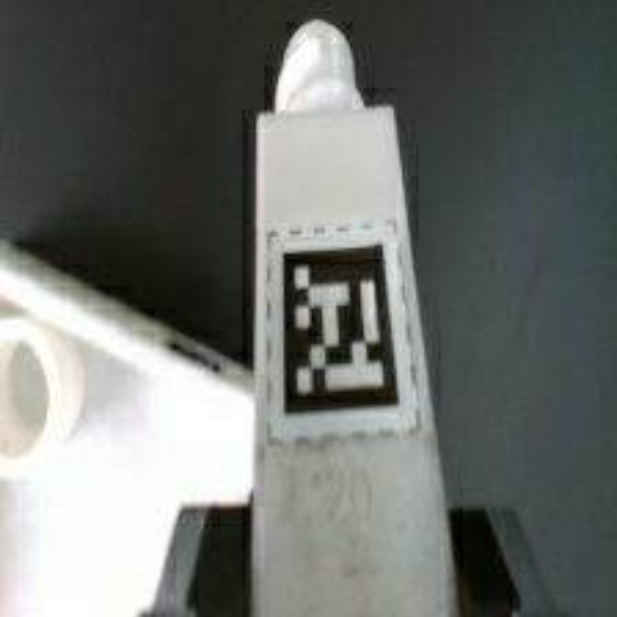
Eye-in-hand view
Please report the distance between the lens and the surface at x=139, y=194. Relative to the camera, the surface at x=139, y=194 sits at a depth of 18.3 cm.
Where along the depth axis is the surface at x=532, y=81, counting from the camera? Relative to the camera, the surface at x=532, y=81 sits at a depth of 20.3 cm.
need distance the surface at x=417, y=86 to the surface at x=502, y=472 The straight-line distance between the surface at x=417, y=86 and the surface at x=502, y=472 is 10.9 cm.
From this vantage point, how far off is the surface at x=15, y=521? Seen from the camera, the surface at x=15, y=521 lies at a depth of 18.0 cm.
